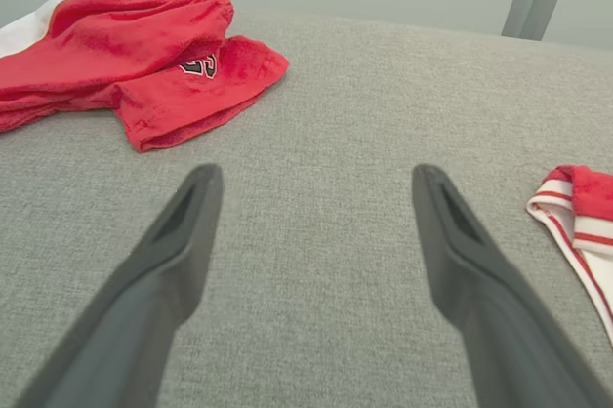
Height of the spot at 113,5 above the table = 1.2 inches
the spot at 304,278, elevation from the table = 0.0 inches
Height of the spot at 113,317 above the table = 5.1 inches
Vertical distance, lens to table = 7.6 inches
